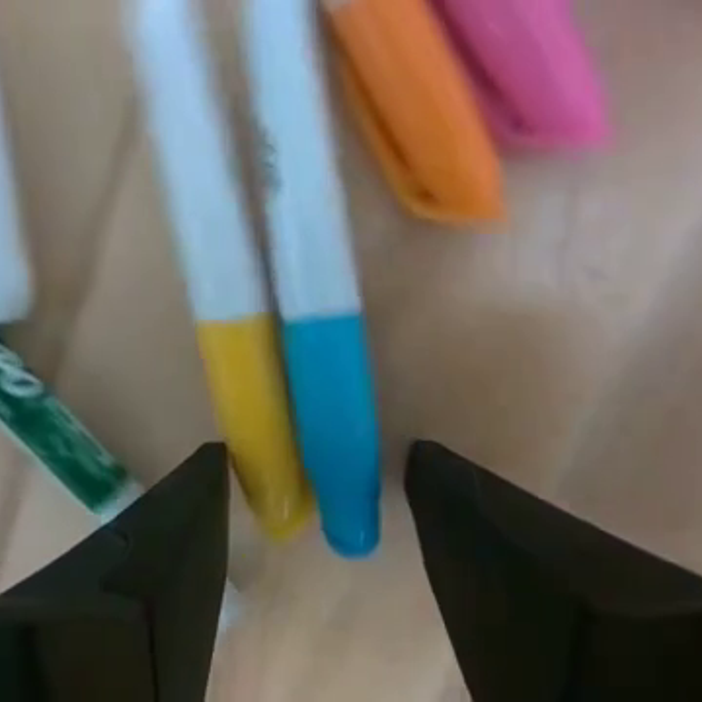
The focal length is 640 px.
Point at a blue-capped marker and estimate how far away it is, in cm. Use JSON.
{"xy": [307, 217], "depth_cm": 9.1}
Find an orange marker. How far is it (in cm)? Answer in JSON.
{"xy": [406, 84], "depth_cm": 8.8}
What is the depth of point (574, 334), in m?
0.102
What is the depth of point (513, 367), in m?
0.104
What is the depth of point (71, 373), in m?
0.113
